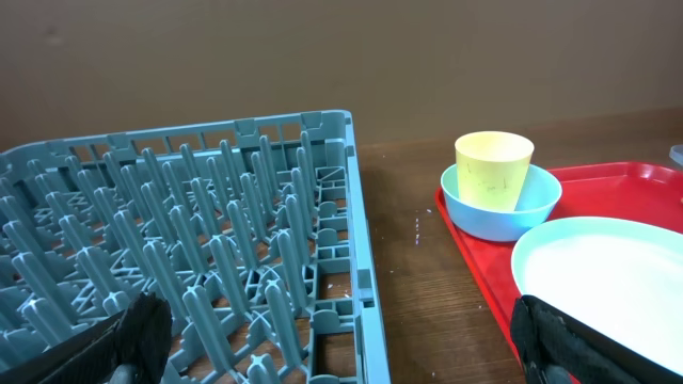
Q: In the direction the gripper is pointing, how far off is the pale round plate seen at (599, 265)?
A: Moving straight along its axis, the tool tip reaches the level of the pale round plate after 18.3 centimetres.
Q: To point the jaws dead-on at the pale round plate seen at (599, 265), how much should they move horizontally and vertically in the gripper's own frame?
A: In the end effector's frame, pointing the fingers straight at the pale round plate seen at (599, 265) calls for a shift of 23.6 centimetres right and 12.5 centimetres down.
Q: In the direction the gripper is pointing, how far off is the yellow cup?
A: Moving straight along its axis, the tool tip reaches the level of the yellow cup after 27.1 centimetres.
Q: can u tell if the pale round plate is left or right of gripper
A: Compared with the jaws, the pale round plate is off to the right.
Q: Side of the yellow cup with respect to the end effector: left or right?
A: With respect to the fingers, the yellow cup is located on the right.
